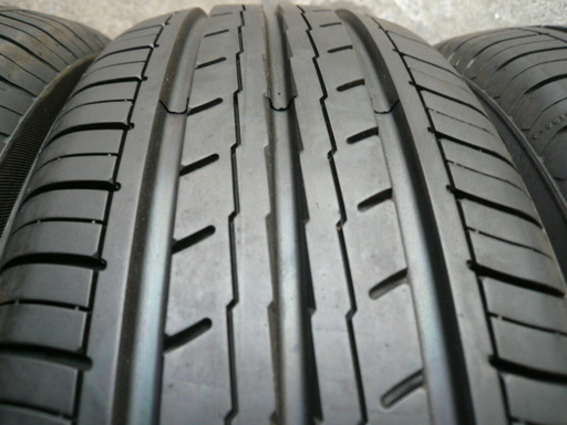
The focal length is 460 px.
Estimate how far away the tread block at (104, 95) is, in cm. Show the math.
Opposite edges: (67, 102), (136, 89)
True span ≈ 2.6 cm
Span in the image = √((136 − 67)² + (102 − 89)²) = 70 px
Depth = focal length × true span ÷ span in the image = 460 × 2.6 ÷ 70 = 17.1 cm
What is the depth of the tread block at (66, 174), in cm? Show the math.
Opposite edges: (31, 179), (115, 170)
True span ≈ 2.7 cm
Span in the image = √((115 − 31)² + (179 − 170)²) = 84 px
Depth = focal length × true span ÷ span in the image = 460 × 2.7 ÷ 84 = 14.8 cm
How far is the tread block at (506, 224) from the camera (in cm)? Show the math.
Opposite edges: (463, 213), (550, 244)
True span ≈ 2.9 cm
Span in the image = √((550 − 463)² + (244 − 213)²) = 92 px
Depth = focal length × true span ÷ span in the image = 460 × 2.9 ÷ 92 = 14.5 cm
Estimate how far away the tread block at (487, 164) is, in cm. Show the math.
Opposite edges: (441, 147), (521, 177)
True span ≈ 2.9 cm
Span in the image = √((521 − 441)² + (177 − 147)²) = 85 px
Depth = focal length × true span ÷ span in the image = 460 × 2.9 ÷ 85 = 15.7 cm
